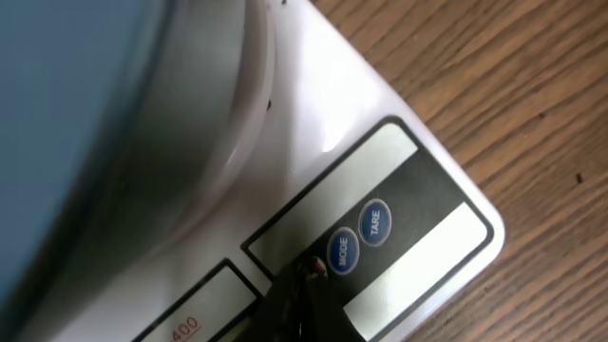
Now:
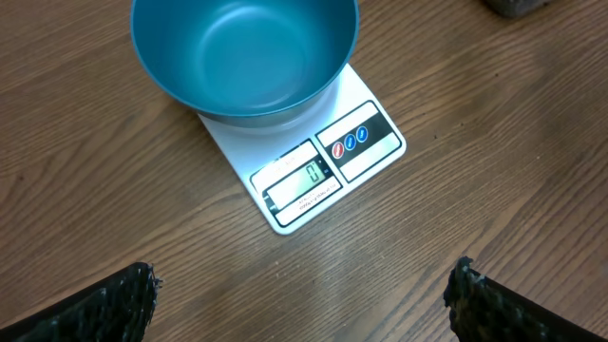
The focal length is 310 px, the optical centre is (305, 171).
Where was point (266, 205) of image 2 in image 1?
out of view
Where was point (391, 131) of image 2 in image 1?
[461, 200]
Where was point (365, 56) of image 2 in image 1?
out of view
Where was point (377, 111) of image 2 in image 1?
[416, 148]
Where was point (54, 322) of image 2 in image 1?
on the gripper
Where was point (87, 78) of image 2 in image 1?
out of view
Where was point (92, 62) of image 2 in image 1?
out of view
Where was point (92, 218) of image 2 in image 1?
out of view
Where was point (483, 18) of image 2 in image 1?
out of view
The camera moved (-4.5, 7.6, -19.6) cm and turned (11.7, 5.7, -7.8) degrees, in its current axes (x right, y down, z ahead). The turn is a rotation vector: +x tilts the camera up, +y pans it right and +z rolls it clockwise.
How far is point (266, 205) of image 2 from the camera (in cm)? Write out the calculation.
Match in image 1: out of view, so can't triangulate
Depth by eye ~ 27.5 cm
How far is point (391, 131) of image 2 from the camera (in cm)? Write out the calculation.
Match in image 1: (461, 200)
Lens distortion: small
With the camera's turn undone = (461, 200) rotated by (-11.7, -5.7, 7.8) degrees = (421, 282)
Parallax in y = 282 - 131 = 151 px
Pixels from centre = 282 - 171 = 111 px
Depth = (focal length * move down - pixels from centre * move ahead) / parallax = (310 * 7.6 - 111 * (-19.6)) / 151 = (2356 - (-2175.6)) / 151 = 4531.6 / 151 = 30.0 cm
